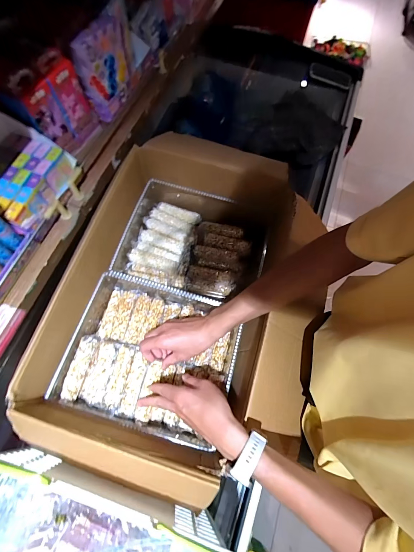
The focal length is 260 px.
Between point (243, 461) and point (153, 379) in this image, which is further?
point (153, 379)

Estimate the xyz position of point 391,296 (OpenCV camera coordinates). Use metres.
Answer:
(0.214, 0.023, 0.303)

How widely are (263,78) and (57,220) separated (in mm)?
1187

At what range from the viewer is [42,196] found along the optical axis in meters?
0.435

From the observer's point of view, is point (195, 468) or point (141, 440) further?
point (141, 440)

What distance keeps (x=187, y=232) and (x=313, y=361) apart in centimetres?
37.5

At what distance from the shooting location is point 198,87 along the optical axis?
124.9cm

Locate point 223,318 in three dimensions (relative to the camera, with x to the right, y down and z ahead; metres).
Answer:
(0.026, 0.067, 0.413)

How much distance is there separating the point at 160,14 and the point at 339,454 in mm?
960

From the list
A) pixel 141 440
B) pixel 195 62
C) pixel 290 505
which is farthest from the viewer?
pixel 195 62

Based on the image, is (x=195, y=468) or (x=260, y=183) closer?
(x=195, y=468)

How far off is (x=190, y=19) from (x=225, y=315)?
0.854m

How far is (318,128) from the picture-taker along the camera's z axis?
929mm

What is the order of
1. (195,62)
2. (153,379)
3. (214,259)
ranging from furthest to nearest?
(195,62), (214,259), (153,379)

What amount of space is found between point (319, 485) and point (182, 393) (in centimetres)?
19.9

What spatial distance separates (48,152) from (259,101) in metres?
1.148

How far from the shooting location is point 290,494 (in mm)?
294

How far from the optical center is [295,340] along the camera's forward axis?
467 mm

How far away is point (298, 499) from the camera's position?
29.1 cm

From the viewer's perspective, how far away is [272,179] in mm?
523

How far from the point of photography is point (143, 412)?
1.500ft

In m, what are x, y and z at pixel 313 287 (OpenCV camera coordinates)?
(0.163, 0.018, 0.398)

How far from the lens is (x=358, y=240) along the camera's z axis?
320mm
